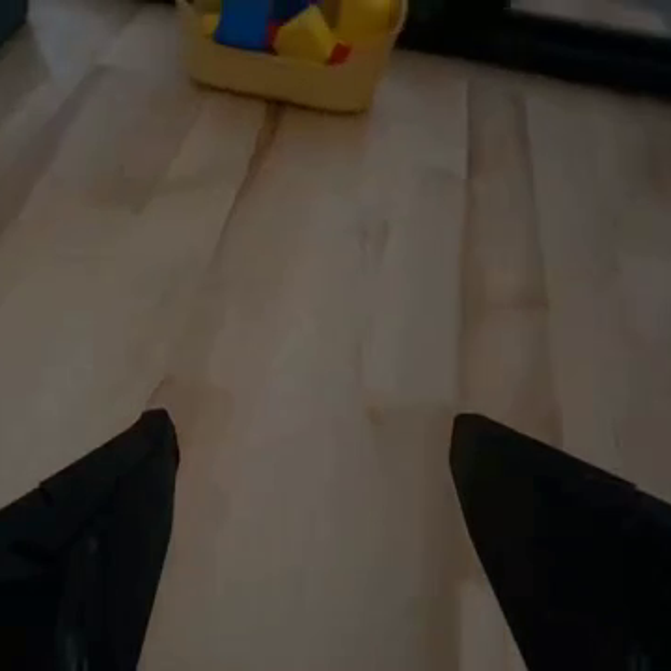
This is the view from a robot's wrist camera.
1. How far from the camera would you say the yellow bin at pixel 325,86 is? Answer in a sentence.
The distance between the camera and the yellow bin comes out to 406 millimetres.
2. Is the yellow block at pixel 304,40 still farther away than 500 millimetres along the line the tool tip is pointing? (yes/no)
No
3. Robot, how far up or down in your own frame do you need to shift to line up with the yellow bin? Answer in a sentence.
To bring the jaws onto the yellow bin vertically in the wrist view, the gripper should travel 78 millimetres up.
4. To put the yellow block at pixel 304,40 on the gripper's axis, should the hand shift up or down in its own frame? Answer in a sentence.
In the gripper frame, pointing straight at the yellow block at pixel 304,40 requires the gripper to move up.
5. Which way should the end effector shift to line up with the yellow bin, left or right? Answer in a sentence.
The yellow bin lies to the gripper's right.
